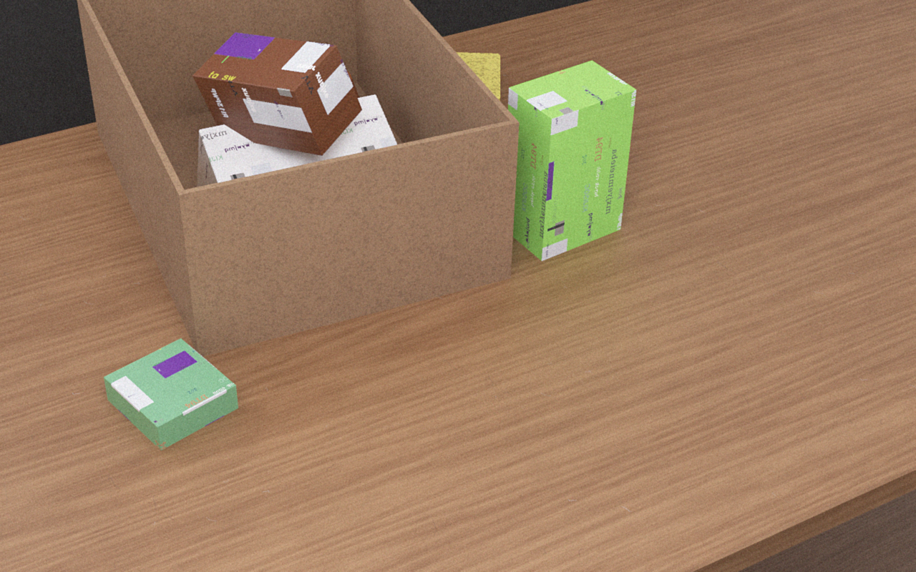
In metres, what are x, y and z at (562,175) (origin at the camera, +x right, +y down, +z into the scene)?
(0.096, -0.102, 1.290)

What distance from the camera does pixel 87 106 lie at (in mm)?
1871

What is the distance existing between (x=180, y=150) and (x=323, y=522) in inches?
21.76

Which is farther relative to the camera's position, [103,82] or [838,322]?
[103,82]

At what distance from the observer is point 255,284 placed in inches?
47.11

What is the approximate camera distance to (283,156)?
1.293 meters

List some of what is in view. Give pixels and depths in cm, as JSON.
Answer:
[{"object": "box", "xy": [279, 91], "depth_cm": 121.4}]

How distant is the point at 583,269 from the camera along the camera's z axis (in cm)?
133.0

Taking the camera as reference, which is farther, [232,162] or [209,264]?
[232,162]

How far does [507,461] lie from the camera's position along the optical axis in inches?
44.26

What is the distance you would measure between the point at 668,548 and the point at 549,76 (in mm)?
469

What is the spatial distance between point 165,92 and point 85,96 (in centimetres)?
40.4

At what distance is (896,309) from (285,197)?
571mm

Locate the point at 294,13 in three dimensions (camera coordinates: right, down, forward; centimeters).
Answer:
(-17.6, -29.4, 151.2)

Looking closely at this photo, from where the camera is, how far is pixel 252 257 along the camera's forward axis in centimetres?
117.9

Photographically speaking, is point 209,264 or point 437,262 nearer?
point 209,264

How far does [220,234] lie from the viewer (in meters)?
1.151

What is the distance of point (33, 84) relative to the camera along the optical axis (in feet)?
5.954
